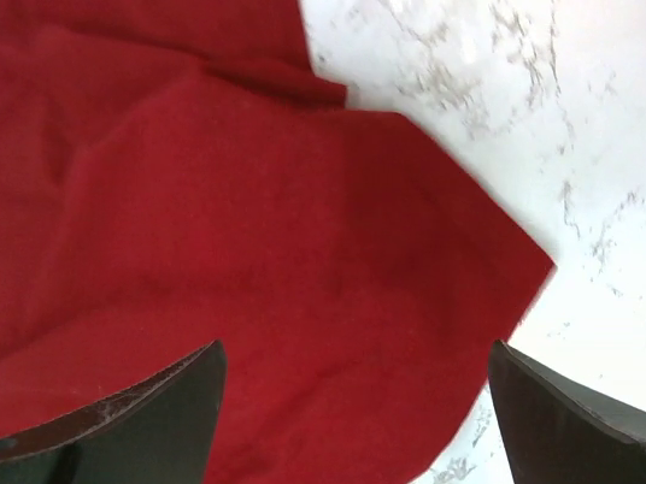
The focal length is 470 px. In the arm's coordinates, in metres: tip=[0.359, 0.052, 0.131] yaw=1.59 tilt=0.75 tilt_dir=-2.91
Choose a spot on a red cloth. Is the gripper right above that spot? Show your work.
Red cloth: at (185, 192)
Where the gripper would land: (395, 302)
Error right in the image ≈ -0.123 m
Error up in the image ≈ 0.060 m
Image right, in the arm's axes = (cos(yaw), sin(yaw)) = (cos(1.59), sin(1.59)) = (-0.019, 1.000)
Image up, in the arm's axes = (-sin(yaw), cos(yaw)) = (-1.000, -0.019)
Move = error right × image right + error up × image up = -0.123 × (-0.019, 1.000) + 0.060 × (-1.000, -0.019) = (-0.058, -0.124) m
Goal = tip + move = (0.359, 0.052) + (-0.058, -0.124) = (0.301, -0.072) m
Length of the move = √((-0.058)² + (-0.124)²) = 0.137 m
Lined up (within 0.02 m)? 0.137 ≥ 0.02, so no
